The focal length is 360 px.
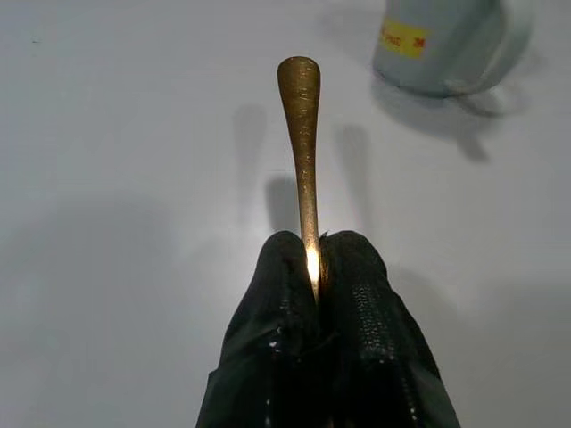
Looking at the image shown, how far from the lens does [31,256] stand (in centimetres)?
15.8

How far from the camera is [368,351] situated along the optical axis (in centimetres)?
6.1

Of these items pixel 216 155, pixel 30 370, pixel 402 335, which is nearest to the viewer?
pixel 402 335

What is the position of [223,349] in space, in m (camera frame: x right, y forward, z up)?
(-0.012, 0.066, -0.026)

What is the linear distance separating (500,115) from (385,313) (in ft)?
0.690

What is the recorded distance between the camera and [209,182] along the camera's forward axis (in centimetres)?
18.2

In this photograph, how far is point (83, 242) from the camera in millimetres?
163

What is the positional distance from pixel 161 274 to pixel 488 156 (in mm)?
184

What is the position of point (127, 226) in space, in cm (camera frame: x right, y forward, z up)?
(-7.4, 16.8, -0.7)

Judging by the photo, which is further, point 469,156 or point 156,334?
point 469,156

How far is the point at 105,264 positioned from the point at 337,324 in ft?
0.412

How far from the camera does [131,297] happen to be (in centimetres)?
15.0

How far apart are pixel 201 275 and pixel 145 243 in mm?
30

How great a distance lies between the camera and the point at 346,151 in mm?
200

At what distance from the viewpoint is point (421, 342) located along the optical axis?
65 millimetres

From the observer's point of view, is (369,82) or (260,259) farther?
(369,82)

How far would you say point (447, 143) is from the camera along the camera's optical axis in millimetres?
207

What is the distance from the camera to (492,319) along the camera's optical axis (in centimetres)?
15.0

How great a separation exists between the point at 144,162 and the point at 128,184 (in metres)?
0.014

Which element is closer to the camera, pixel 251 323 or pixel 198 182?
pixel 251 323

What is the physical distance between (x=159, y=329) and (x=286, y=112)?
0.320ft

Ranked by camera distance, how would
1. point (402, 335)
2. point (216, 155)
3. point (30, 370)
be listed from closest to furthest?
point (402, 335) → point (30, 370) → point (216, 155)

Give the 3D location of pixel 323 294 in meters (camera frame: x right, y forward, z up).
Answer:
(0.008, 0.081, -0.019)
